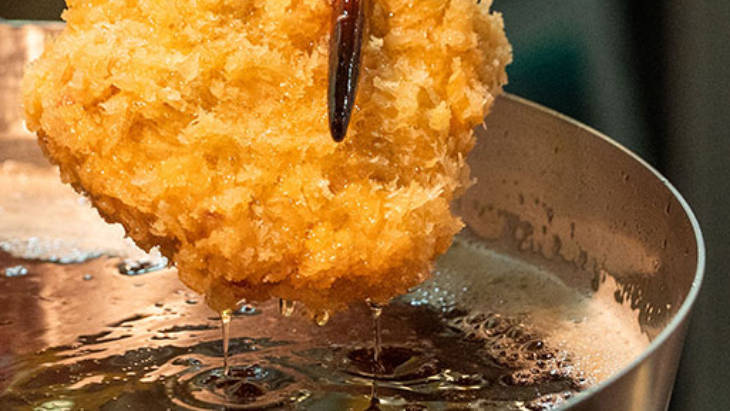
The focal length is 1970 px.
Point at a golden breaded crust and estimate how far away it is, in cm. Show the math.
Position in the image: (254, 103)
Opposite edges: (36, 60), (471, 145)
Span in the image = √((471 − 36)² + (145 − 60)²) = 443 px
True span ≈ 11.5 cm
Distance from the camera = focal length × true span / span in the image = 1970 × 11.5 / 443 = 51.1 cm
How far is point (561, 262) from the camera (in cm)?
60.0
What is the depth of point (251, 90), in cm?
51.4
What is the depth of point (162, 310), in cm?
59.2
